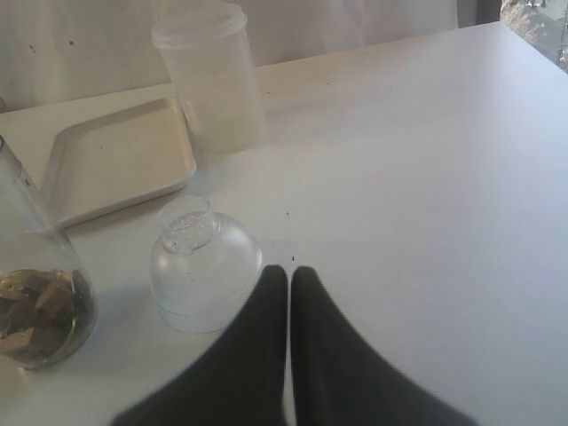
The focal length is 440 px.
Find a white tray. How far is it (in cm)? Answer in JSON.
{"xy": [113, 161], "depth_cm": 54.5}
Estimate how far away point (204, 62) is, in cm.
44.3
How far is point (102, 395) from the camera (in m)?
0.293
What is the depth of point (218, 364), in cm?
7.2
